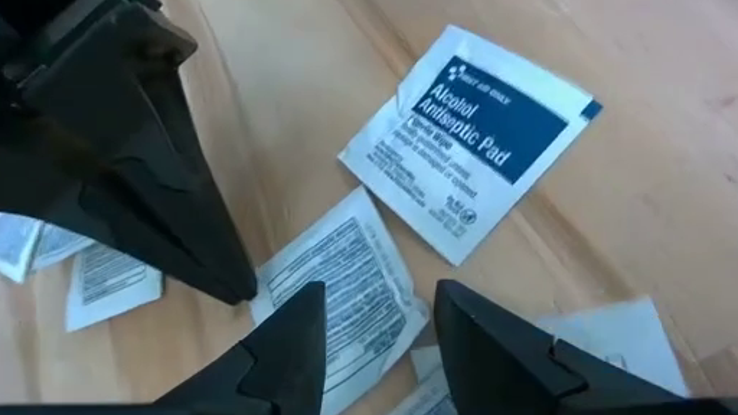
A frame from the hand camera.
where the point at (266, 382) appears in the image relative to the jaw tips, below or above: below
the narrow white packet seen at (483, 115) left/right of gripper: right
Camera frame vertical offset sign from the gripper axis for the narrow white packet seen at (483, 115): up
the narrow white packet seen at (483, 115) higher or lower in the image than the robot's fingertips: higher
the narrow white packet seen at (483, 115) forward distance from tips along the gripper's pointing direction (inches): 0.9
